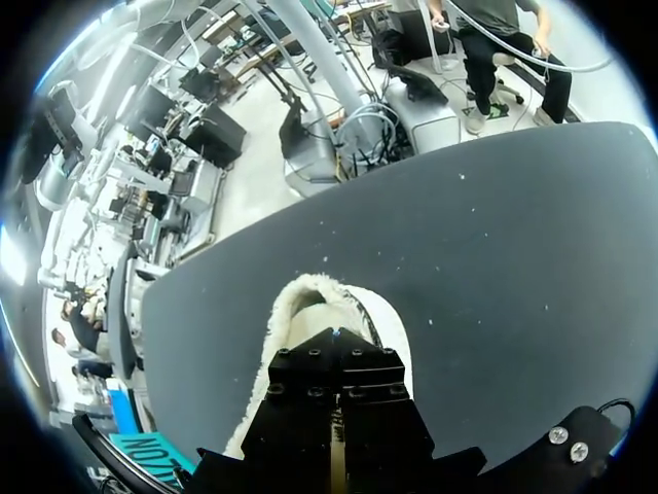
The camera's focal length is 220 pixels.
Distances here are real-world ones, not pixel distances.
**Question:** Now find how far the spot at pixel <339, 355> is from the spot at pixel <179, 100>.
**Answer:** In the real scene, the spot at pixel <179, 100> and the spot at pixel <339, 355> are separated by 188.8 inches, point to point.

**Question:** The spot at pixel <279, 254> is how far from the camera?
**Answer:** The spot at pixel <279, 254> appears at a camera distance of 7.7 inches.

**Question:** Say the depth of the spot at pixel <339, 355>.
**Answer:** The spot at pixel <339, 355> is at a depth of 3.4 inches.

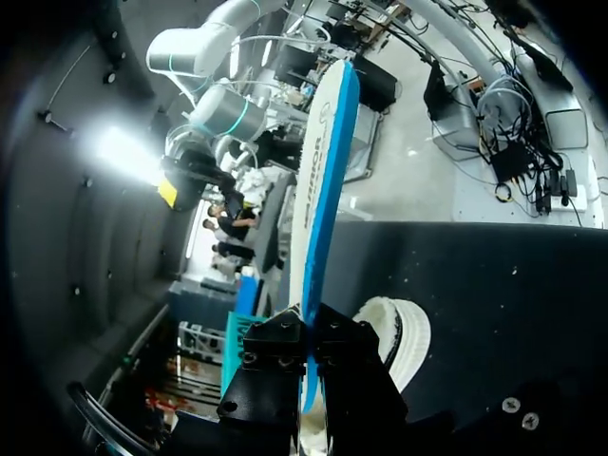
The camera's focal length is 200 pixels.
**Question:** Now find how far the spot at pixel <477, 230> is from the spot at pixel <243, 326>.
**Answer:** In the real scene, the spot at pixel <243, 326> and the spot at pixel <477, 230> are separated by 25.3 inches, point to point.

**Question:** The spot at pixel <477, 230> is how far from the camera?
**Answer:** The spot at pixel <477, 230> appears at a camera distance of 5.4 inches.

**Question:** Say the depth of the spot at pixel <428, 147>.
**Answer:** The spot at pixel <428, 147> is at a depth of 41.3 inches.

